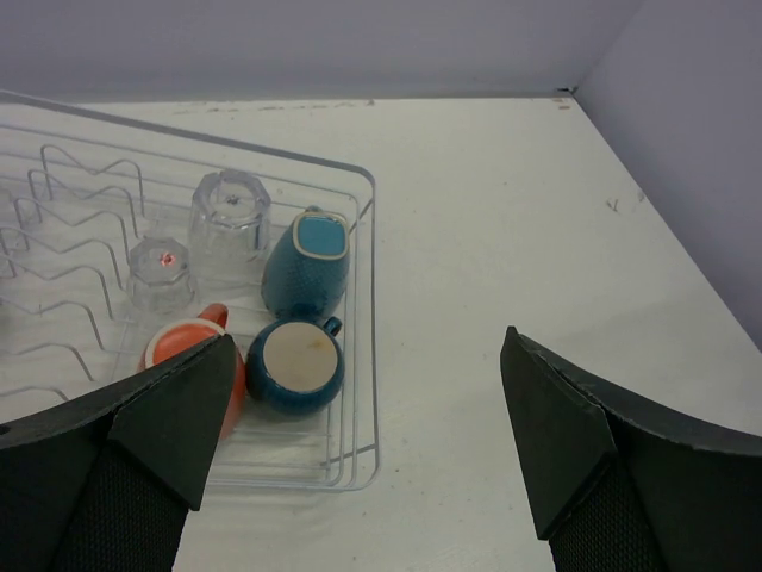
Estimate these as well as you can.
Q1. If the robot grabbed at the view's centre and missed the dish rack at x=93, y=181, on which side of the dish rack at x=93, y=181 did that attempt land, left or right?
A1. Right.

Q2. Pushed sideways the long way to the frame's border, which border does the orange cup at x=181, y=334 hit, right or left?
A2. Right.

